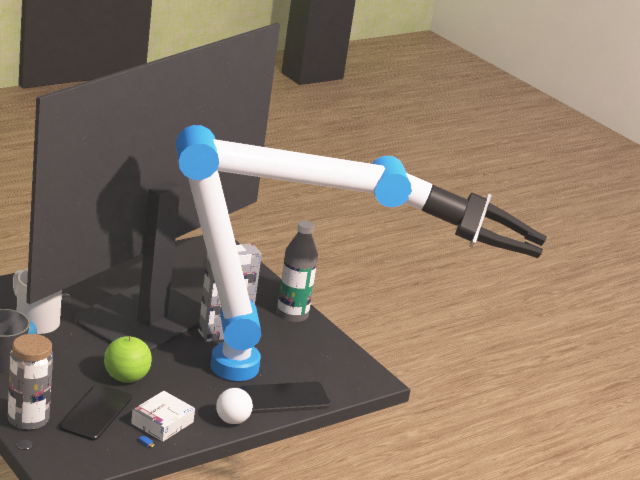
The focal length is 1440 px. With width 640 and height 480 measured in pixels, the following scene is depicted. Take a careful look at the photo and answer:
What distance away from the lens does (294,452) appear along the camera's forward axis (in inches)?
135.27

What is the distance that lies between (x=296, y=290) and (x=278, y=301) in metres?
0.06

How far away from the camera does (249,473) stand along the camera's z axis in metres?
3.34

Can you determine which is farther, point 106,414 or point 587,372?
point 587,372

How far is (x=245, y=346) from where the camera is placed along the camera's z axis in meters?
2.49

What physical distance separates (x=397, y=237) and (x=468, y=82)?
1.46 metres

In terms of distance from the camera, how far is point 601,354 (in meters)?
4.03

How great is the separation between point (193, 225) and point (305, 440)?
990 mm

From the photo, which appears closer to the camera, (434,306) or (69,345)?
(69,345)

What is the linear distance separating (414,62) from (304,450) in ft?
9.02

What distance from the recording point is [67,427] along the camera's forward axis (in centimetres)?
232.1

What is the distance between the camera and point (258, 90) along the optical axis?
266.1cm

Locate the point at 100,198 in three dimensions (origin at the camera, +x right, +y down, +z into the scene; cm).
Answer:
(-36.7, -6.9, 240.6)

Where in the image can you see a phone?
(287,396)

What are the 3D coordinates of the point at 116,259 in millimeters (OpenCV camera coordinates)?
(-355, 34, 2509)

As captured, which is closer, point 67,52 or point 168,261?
point 168,261

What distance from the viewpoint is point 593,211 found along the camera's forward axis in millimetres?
4853

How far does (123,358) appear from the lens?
242.6 cm
